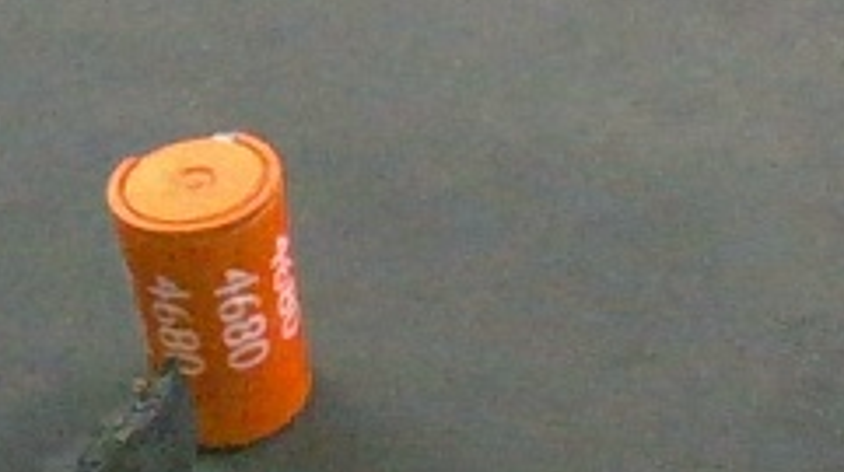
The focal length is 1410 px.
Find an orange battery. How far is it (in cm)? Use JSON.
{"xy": [211, 284], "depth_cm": 36.7}
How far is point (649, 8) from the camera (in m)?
0.653
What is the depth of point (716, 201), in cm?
51.2
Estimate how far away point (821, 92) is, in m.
0.588
